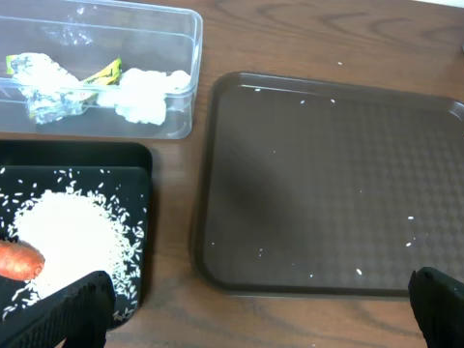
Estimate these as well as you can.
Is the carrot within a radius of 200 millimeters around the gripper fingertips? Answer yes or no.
no
